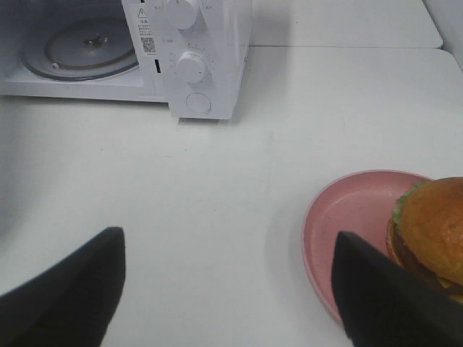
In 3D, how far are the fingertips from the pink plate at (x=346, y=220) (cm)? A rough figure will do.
32cm
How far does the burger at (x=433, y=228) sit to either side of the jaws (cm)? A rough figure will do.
17cm right
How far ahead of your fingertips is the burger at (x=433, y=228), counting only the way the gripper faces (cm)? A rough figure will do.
15cm
